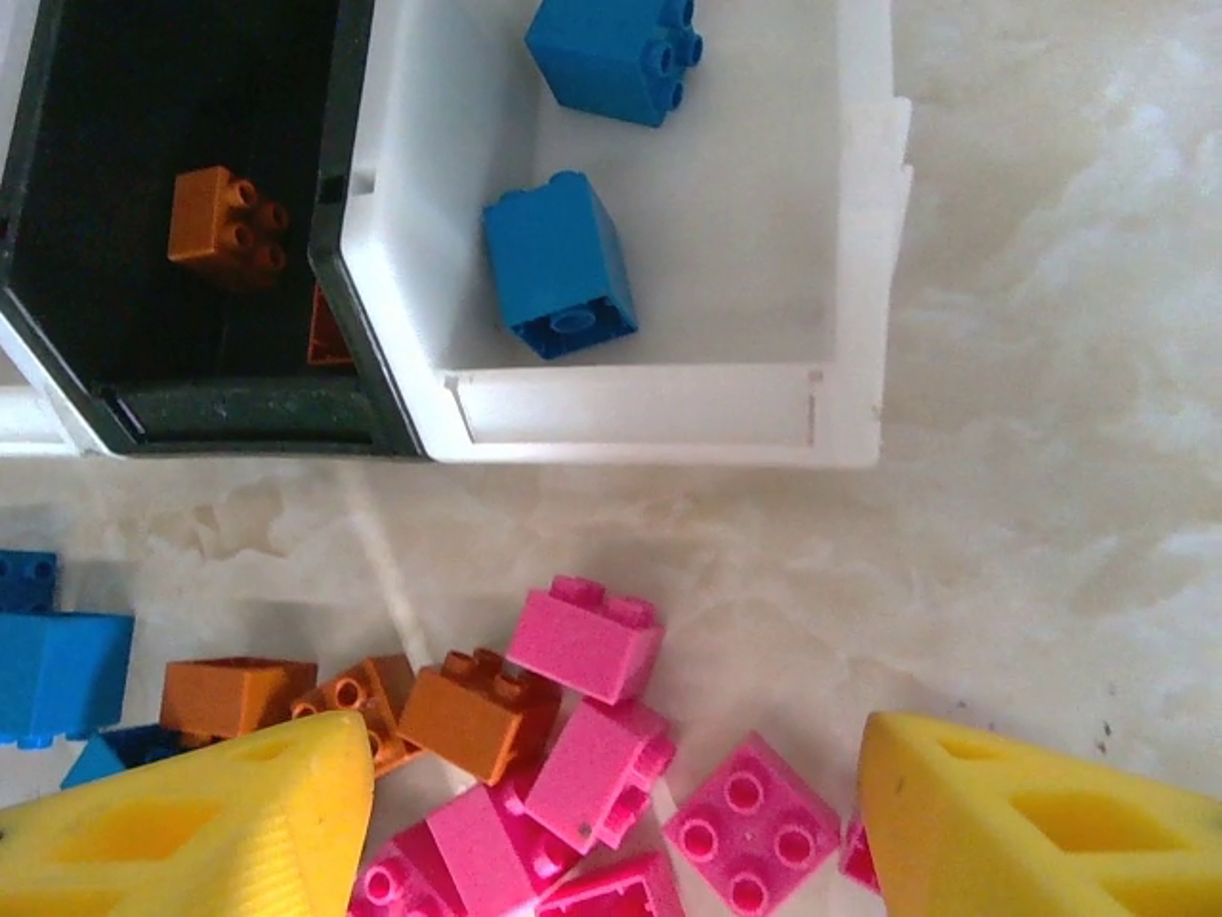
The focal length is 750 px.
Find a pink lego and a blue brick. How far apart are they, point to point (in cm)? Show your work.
Pink lego: pixel (753, 830), depth ~ 18.1 cm
Blue brick: pixel (613, 58), depth ~ 21.4 cm
Offset across the image ~ 20.7 cm
Depth offset = 21.4 - 18.1 = 3.3 cm
Straight-line distance = sqrt(offset across the image**2 + depth offset**2) = sqrt(20.7**2 + 3.3**2) = 21.0 cm
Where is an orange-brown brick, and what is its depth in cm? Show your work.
Pixel: (485, 717)
Edge pixels: (455, 763), (503, 669)
Size in the image = sqrt((503 - 455)**2 + (763 - 669)**2) = 106 px
Real size ~ 2.6 cm
Distance = focal length * real size / size in the image = 750 * 2.6 / 106 = 18.4 cm
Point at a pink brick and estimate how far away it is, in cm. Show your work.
Pixel: (604, 765)
Edge pixels: (565, 841), (639, 703)
Size in the image = sqrt((639 - 565)**2 + (841 - 703)**2) = 157 px
Real size ~ 3.9 cm
Distance = focal length * real size / size in the image = 750 * 3.9 / 157 = 18.6 cm
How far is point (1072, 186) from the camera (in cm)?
20.3
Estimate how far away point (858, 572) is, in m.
0.203
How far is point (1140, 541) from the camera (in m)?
0.184
